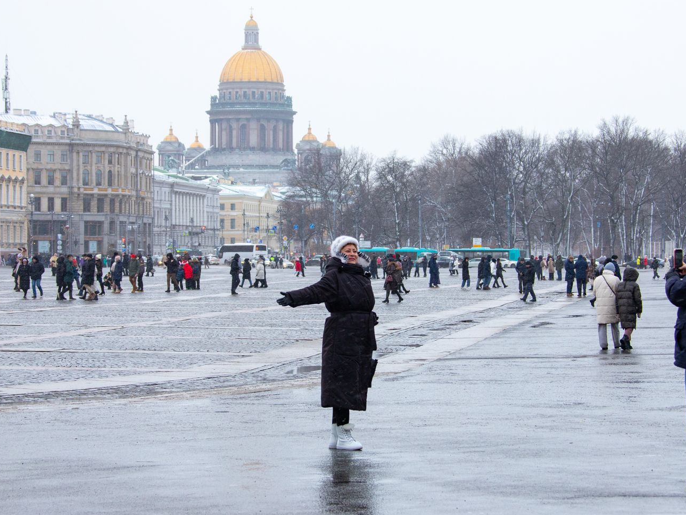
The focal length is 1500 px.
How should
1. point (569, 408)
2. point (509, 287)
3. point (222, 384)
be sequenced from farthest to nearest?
point (509, 287) > point (222, 384) > point (569, 408)

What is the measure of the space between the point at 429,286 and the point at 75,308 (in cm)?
2547

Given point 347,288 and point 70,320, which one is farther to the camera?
point 70,320

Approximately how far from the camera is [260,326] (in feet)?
94.3

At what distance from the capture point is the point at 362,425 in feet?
39.1

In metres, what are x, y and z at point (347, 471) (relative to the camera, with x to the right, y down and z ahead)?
(0.03, 1.33, 9.36)

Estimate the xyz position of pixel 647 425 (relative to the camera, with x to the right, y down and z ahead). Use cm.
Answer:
(234, 130, 1160)

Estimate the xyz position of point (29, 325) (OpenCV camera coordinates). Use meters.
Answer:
(-6.10, 1.32, 29.17)

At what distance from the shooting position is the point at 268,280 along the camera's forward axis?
242 feet

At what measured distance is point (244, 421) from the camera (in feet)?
40.8

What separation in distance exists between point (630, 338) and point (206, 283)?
4666 centimetres

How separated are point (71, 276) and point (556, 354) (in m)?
25.4

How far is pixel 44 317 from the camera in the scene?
32748 millimetres

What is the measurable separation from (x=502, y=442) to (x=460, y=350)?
36.2ft

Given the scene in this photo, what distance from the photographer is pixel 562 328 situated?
2799 centimetres

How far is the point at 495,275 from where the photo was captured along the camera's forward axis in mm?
61996

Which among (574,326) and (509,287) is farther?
(509,287)

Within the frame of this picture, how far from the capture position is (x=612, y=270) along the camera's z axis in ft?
74.9

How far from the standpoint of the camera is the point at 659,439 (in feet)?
35.3

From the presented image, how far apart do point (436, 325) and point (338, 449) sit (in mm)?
19333

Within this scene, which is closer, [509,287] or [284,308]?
[284,308]

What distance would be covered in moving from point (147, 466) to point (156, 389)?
6.07 meters

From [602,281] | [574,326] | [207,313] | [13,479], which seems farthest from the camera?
[207,313]
